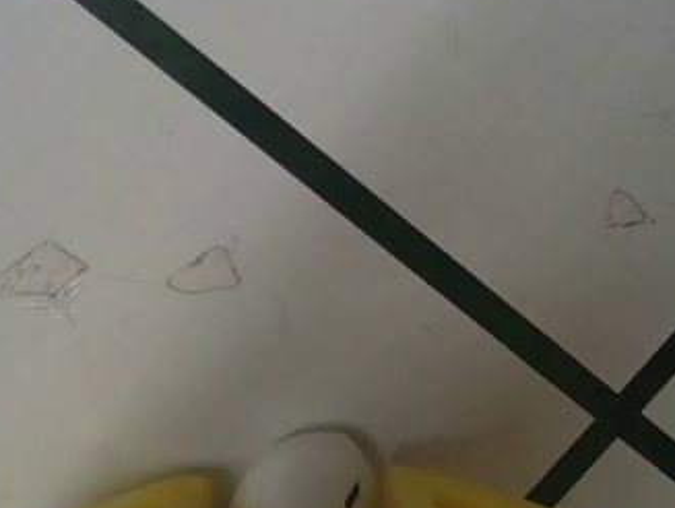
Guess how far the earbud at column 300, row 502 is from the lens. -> ~0.085 m
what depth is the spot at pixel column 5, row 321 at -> ~0.085 m
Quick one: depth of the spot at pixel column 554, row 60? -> ~0.088 m
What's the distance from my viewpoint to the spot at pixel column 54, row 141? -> ~0.081 m
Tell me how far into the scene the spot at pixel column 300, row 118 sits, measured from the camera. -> ~0.085 m
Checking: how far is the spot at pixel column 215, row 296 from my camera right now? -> ~0.088 m
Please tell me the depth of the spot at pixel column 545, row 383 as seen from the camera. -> ~0.098 m
